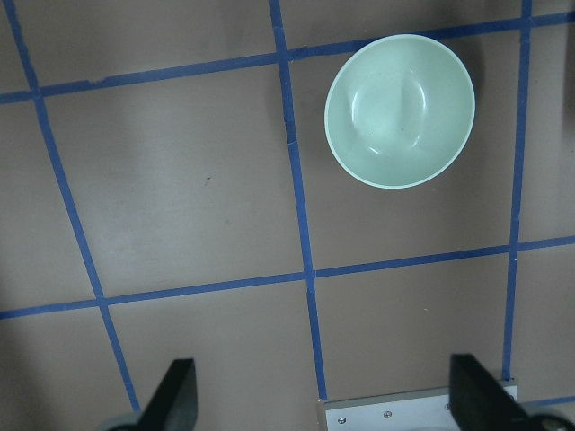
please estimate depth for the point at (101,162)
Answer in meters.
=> 0.435
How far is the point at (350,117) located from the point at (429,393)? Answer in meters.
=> 0.381
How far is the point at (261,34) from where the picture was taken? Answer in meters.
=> 0.400
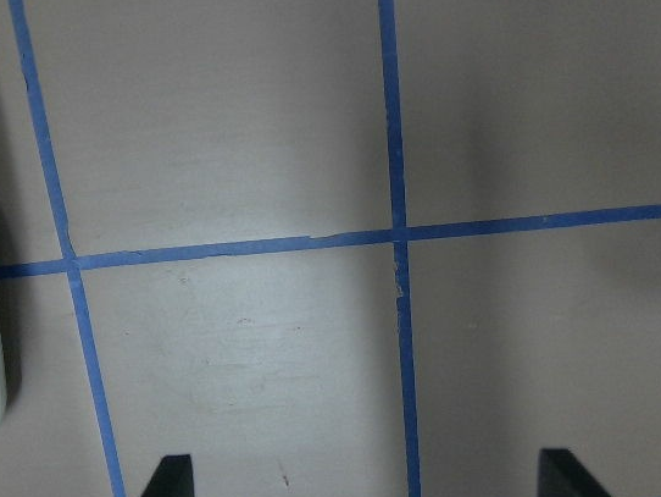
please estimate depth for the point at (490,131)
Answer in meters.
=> 0.386
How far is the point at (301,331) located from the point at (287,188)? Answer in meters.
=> 0.108
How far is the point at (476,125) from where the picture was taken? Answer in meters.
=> 0.385
